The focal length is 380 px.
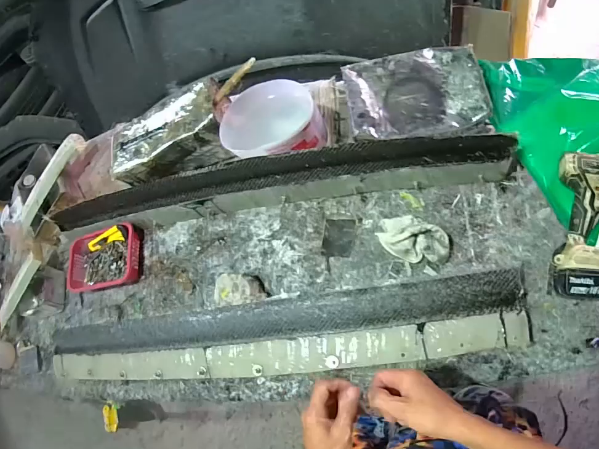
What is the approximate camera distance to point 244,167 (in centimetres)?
65.1

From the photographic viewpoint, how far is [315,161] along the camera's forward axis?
624 mm

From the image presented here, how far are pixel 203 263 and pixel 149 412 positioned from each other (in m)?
0.570

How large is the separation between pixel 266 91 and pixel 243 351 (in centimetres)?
43.4

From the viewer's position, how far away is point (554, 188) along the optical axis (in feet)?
1.731

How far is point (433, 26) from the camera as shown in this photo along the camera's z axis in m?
1.240

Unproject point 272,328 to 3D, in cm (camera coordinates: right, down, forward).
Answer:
(-4.9, 16.9, 60.9)

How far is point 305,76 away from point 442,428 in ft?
4.917

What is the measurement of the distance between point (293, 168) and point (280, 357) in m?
0.311

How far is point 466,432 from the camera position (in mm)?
324

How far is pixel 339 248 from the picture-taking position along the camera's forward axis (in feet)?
2.164

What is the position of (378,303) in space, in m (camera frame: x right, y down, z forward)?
(0.119, 0.121, 0.559)

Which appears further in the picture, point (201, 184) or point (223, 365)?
point (201, 184)

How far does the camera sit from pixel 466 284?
0.523 metres

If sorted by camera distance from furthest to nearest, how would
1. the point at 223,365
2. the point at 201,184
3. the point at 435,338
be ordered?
the point at 201,184 → the point at 223,365 → the point at 435,338

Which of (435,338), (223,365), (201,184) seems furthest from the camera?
(201,184)

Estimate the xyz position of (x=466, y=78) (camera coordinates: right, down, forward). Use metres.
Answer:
(0.268, -0.265, 0.576)

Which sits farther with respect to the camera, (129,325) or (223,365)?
(129,325)

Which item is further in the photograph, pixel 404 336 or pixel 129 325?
pixel 129 325

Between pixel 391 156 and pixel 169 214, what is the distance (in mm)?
461

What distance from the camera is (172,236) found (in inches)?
31.39

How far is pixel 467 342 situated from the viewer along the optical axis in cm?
49.3

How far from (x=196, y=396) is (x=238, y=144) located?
0.476 m
